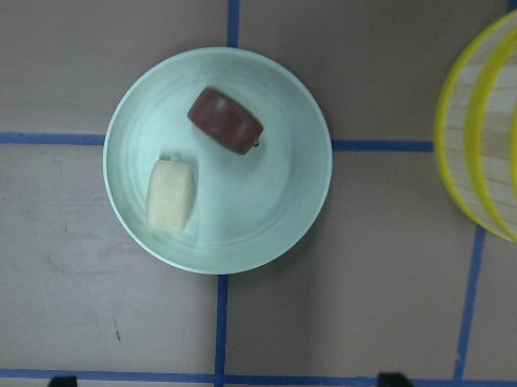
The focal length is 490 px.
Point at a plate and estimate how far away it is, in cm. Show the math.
Location: (259, 199)
Endpoints: (103, 160), (331, 160)
Apparent span = 331 - 103 = 228 px
True span ≈ 18.3 cm
Depth = focal length × true span / apparent span = 490 × 18.3 / 228 = 39.3 cm
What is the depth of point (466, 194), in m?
0.392
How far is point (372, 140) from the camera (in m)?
0.398
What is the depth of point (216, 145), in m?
0.410
